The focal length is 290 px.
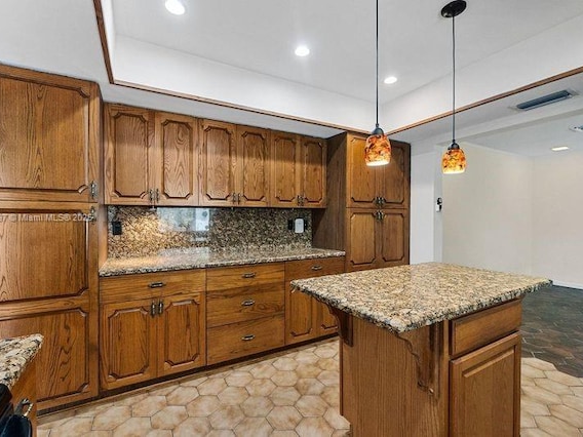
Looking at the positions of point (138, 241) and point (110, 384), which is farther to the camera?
point (138, 241)

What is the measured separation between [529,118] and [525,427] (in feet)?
7.88

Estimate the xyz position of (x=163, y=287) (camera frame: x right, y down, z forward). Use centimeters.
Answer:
(-99, 53, 226)

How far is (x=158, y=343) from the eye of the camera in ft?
7.38

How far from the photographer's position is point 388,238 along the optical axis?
3560mm

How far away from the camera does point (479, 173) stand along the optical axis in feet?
16.4

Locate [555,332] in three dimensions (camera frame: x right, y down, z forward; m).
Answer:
(2.96, 1.28, 3.34)

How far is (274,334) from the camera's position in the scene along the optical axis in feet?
9.00

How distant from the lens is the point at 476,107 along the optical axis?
251cm

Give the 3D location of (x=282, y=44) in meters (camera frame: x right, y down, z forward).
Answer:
(-0.07, -1.30, 2.21)

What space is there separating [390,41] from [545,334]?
3.50 meters

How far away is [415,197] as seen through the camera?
3.68m

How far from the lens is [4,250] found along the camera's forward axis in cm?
179

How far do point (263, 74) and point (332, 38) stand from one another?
741 mm

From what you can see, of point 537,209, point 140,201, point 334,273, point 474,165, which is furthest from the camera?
point 537,209

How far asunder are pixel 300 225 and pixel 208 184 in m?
1.28

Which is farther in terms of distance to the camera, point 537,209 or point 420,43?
point 537,209

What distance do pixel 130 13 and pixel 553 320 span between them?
535cm

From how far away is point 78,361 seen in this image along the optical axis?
6.51 feet

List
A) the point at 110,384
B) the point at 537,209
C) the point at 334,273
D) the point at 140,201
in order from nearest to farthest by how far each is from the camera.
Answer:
1. the point at 110,384
2. the point at 140,201
3. the point at 334,273
4. the point at 537,209

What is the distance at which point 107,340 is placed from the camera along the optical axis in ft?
6.83

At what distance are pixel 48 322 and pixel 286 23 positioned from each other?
2513mm

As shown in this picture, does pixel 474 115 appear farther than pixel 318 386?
Yes
